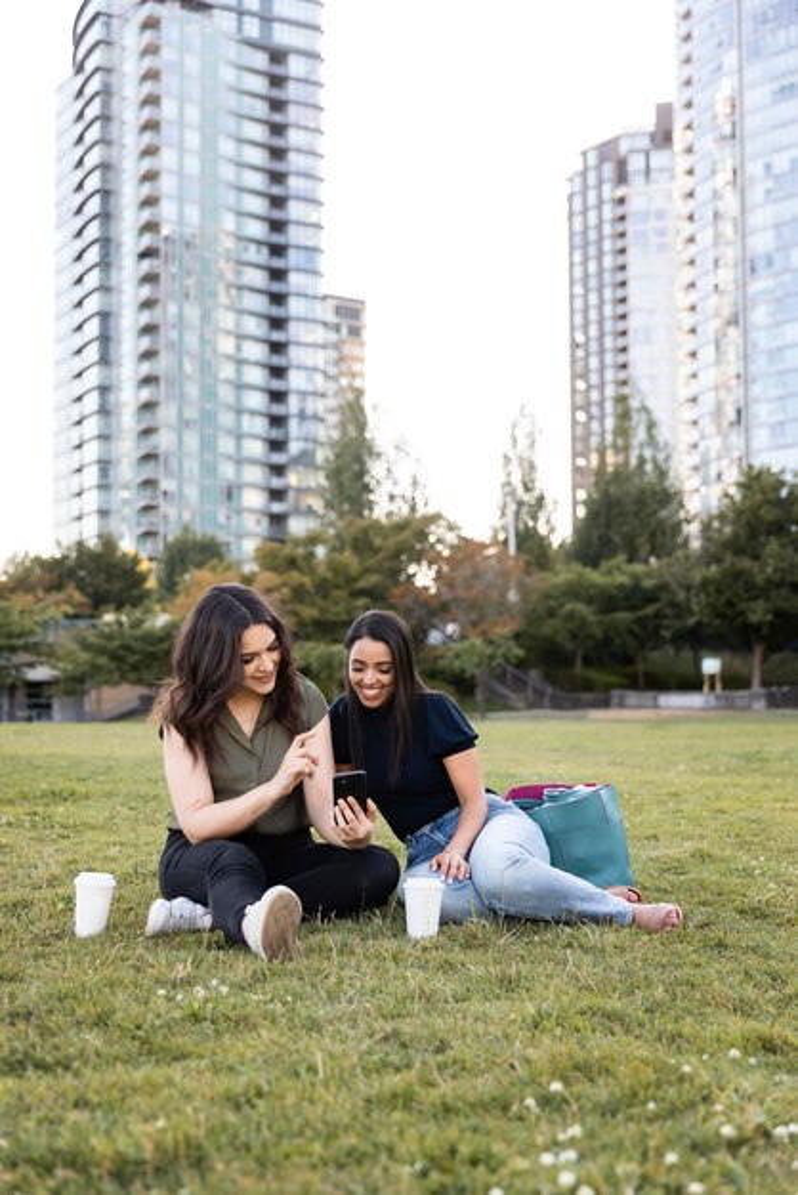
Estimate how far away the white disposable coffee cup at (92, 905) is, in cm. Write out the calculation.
Edge pixels: (93, 871), (93, 937)
Physical size: about 24.3 cm
Apparent size = 937 - 871 = 66 px
Focal length: about 1270 px
Distance = focal length * physical size / apparent size = 1270 * 24.3 / 66 = 467.6 cm
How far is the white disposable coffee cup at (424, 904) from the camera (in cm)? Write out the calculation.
Edge pixels: (423, 876), (423, 940)
Physical size: about 23.1 cm
Apparent size = 940 - 876 = 64 px
Distance = focal length * physical size / apparent size = 1270 * 23.1 / 64 = 458.4 cm
